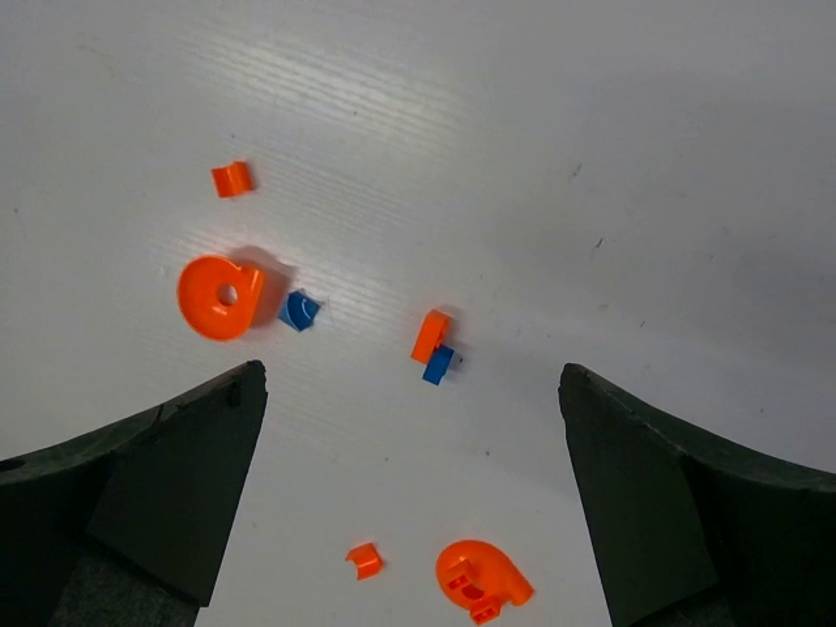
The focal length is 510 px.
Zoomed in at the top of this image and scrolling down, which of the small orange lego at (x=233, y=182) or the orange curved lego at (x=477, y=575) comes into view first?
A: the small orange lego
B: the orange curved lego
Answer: A: the small orange lego
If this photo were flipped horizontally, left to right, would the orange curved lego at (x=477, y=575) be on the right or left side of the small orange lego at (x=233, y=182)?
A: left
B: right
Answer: A: left
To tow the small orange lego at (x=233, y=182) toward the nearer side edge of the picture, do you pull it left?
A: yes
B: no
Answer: A: yes
